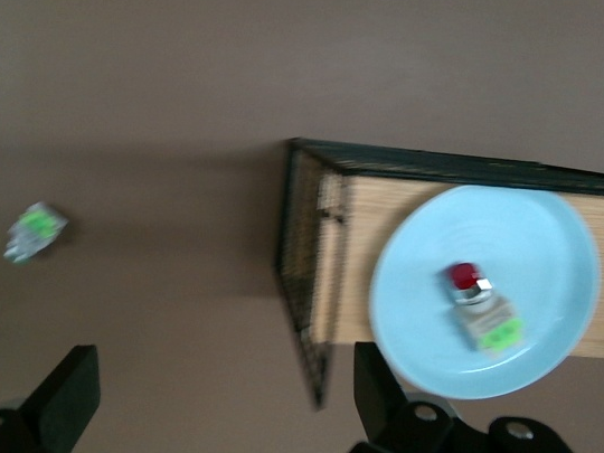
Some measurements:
Q1. Need to align with the plate at column 544, row 241: what's my horizontal and vertical correction?
[1] right by 245 mm and up by 4 mm
[2] left by 245 mm and up by 4 mm
A1. [1]

Q2. Fingertips: closer than 210 mm to the button at column 479, row 302?
[1] Yes
[2] No
A2. [2]

Q3. Forward distance along the approach axis, fingertips to the plate at column 544, row 241?
[1] 276 mm
[2] 406 mm
[3] 187 mm
A3. [3]

